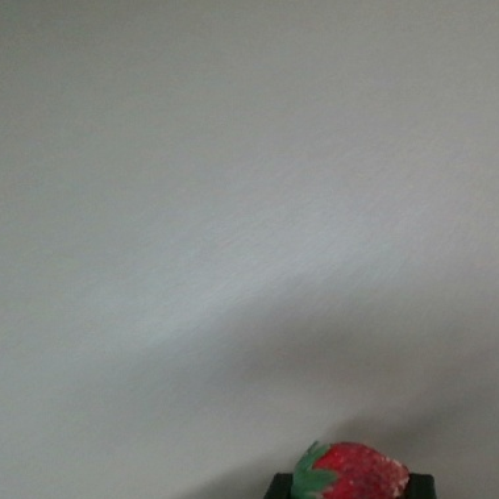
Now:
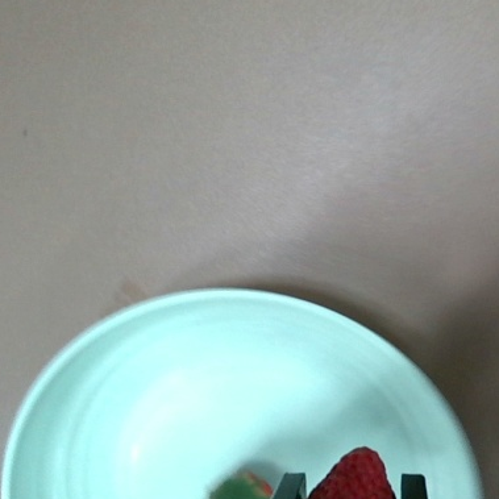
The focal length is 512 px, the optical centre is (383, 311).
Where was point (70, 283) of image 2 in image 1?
out of view
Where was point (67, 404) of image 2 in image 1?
out of view
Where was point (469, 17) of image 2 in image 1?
[245, 447]
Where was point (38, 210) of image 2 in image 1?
out of view
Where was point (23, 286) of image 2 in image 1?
out of view
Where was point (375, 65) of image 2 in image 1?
[128, 465]
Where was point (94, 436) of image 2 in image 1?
out of view
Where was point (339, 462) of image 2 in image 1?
moved
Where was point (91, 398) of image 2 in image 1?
out of view
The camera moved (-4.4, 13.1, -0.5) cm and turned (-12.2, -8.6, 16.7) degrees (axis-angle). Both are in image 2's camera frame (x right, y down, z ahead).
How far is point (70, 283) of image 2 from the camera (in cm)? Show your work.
Same point in image 1: out of view, so can't triangulate
Depth ≈ 22.1 cm
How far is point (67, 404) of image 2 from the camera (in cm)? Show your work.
Same point in image 1: out of view, so can't triangulate
Depth ≈ 21.7 cm
